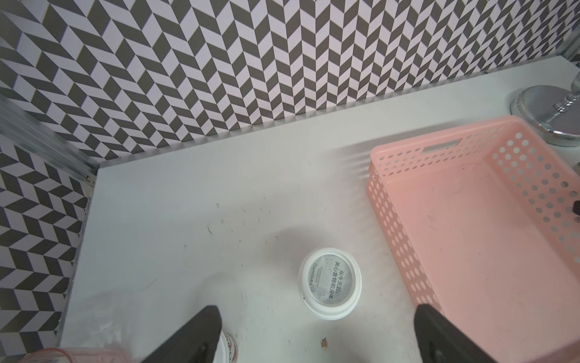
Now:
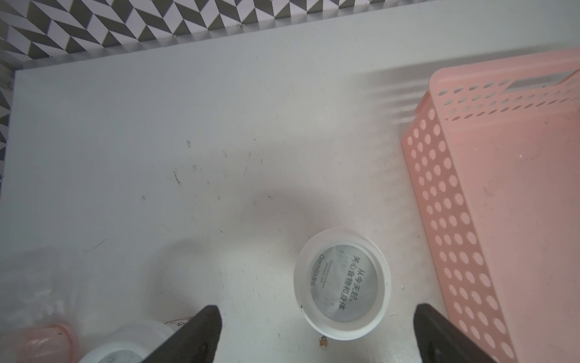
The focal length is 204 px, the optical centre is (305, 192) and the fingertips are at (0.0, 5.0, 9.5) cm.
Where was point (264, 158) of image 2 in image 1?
[271, 209]
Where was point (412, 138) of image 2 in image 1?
[371, 187]
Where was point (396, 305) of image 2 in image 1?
[377, 308]
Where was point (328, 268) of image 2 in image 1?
[320, 272]
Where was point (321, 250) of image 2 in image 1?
[313, 260]
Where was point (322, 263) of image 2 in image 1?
[315, 269]
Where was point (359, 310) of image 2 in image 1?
[341, 296]
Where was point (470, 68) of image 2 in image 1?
[395, 143]
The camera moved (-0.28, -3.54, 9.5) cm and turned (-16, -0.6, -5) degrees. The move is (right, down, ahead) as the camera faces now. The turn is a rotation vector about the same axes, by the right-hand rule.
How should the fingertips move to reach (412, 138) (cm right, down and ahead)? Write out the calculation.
Match in image 1: (371, 187)
Lens distortion: small
Corrected for the turn = (371, 187) rotated by (16, 0.6, 5) degrees = (379, 134)
Disparity in x = 379 - 412 = -33 px
Pixels from centre = 379 - 305 = 74 px
Depth = (focal length * move right - pixels from centre * move ahead) / disparity = (204 * (-0.28) - 74 * 9.5) / (-33) = (-57.12 - 703) / (-33) = -760.12 / (-33) = 23.0 cm
Right of the camera: about 12.1 cm
Down from the camera: about -5.7 cm
From the fingertips = (right, down, depth) - fingertips = (12.1, -5.7, 23.0) - (0.0, 5.0, 9.5) = (12.1, -10.7, 13.5) cm
Is that point where the fingertips would close? no
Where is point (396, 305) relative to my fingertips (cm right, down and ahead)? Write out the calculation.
Match in image 1: (377, 308)
Lens distortion: small
Corrected for the turn = (377, 308) rotated by (16, 0.6, 5) degrees = (364, 247)
Disparity in y = 247 - 305 = -58 px
Pixels from centre = 247 - 192 = 55 px
Depth = (focal length * move down - pixels from centre * move ahead) / disparity = (204 * (-3.54) - 55 * 9.5) / (-58) = (-722.16 - 522.5) / (-58) = -1244.66 / (-58) = 21.5 cm
Right of the camera: about 9.5 cm
Down from the camera: about 11.2 cm
From the fingertips = (right, down, depth) - fingertips = (9.5, 11.2, 21.5) - (0.0, 5.0, 9.5) = (9.5, 6.2, 12.0) cm
Is that point where the fingertips would close? no
